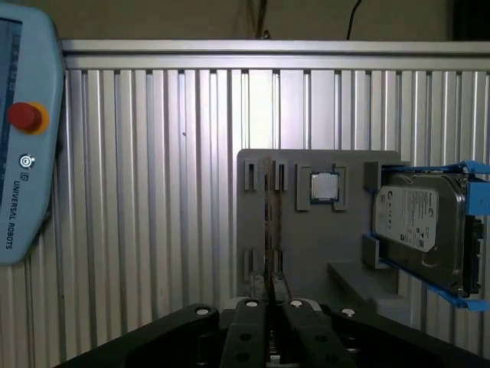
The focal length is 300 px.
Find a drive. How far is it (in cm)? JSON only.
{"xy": [420, 230], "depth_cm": 28.3}
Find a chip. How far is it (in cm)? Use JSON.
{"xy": [324, 186], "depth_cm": 36.6}
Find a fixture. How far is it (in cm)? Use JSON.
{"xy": [307, 245], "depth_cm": 38.1}
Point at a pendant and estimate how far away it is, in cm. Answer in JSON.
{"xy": [16, 129], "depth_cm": 33.9}
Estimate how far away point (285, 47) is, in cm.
37.5
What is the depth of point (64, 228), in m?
0.378
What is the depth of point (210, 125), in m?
0.379
